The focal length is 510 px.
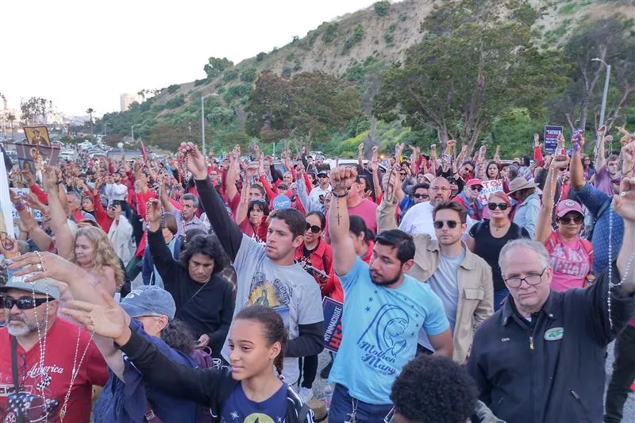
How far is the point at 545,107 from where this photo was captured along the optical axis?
1309 inches

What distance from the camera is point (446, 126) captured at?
2819 cm

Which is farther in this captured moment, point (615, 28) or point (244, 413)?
point (615, 28)

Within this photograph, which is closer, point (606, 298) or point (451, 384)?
point (451, 384)

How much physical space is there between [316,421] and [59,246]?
2.53 meters

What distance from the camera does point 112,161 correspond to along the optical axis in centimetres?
1925

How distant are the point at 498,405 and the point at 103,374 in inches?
76.2

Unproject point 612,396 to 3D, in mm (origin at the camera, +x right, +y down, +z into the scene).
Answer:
(2347, 1472, 4027)

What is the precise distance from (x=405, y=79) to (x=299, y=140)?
13476mm

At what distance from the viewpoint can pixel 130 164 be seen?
17.3 meters

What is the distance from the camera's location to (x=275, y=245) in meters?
3.17

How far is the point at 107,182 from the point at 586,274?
30.2 ft

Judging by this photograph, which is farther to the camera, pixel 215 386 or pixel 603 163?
pixel 603 163

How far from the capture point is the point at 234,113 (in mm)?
76062

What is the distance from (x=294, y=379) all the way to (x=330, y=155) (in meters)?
43.4

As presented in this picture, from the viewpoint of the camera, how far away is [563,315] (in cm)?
239

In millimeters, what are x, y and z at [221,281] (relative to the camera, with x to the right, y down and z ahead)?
(-736, 533, 3859)

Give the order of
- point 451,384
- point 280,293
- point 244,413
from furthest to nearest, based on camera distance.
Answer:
point 280,293, point 244,413, point 451,384

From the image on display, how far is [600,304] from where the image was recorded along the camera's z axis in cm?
232

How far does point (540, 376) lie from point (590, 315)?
0.38m

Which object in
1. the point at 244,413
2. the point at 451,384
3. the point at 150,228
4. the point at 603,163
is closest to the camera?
the point at 451,384

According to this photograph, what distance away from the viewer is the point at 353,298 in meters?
2.96

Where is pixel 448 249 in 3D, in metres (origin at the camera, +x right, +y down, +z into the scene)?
(0.96, 0.28, 3.70)
